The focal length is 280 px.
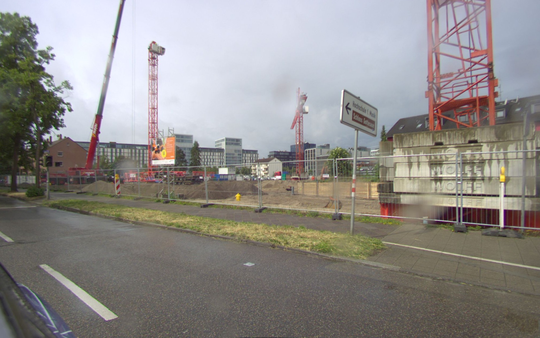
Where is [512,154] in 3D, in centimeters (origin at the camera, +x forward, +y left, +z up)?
(811, -712, 39)

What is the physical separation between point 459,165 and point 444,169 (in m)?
2.08

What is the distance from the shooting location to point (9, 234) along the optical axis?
25.0ft

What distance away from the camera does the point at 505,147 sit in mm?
8212

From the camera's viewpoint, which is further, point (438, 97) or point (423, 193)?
point (438, 97)

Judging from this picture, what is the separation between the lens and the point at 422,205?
10.7 metres

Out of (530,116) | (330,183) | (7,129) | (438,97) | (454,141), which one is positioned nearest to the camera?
(530,116)

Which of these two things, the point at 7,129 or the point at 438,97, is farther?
the point at 7,129

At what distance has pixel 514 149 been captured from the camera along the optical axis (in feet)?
21.6

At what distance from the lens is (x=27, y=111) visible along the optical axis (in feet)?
77.4

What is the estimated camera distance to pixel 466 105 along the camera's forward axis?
37.8 feet

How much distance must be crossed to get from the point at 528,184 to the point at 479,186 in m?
1.10

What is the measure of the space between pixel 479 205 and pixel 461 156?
2.53 metres

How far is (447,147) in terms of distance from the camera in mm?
9141

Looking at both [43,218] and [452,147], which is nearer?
[452,147]

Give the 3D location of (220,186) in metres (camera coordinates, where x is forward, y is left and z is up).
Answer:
(50.99, 8.19, -3.31)

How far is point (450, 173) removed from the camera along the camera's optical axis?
9102mm

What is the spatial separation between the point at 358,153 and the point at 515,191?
5.39 m

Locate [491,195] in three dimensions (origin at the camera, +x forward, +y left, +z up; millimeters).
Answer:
(8583, -6913, -810)

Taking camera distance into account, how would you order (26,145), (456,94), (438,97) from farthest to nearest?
(26,145)
(438,97)
(456,94)

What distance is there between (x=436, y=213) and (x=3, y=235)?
13936mm

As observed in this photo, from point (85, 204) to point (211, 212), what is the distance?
8946 mm

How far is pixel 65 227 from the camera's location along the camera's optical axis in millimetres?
9004
